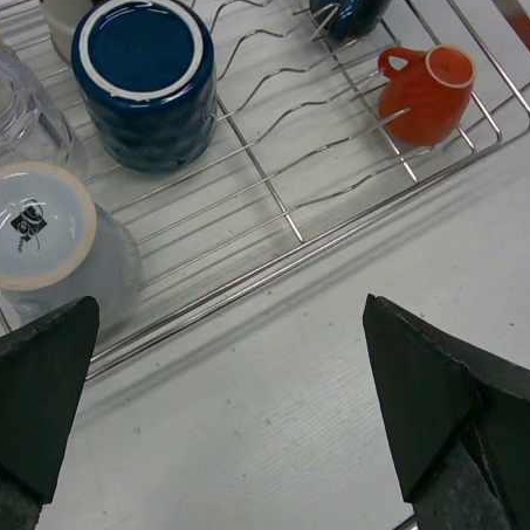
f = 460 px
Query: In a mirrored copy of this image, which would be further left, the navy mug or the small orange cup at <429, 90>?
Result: the small orange cup
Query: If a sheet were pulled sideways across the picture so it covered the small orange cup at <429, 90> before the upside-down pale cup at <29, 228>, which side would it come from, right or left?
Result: right
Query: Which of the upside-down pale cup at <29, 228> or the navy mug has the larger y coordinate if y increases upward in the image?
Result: the navy mug
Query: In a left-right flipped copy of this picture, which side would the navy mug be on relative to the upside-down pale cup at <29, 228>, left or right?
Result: left
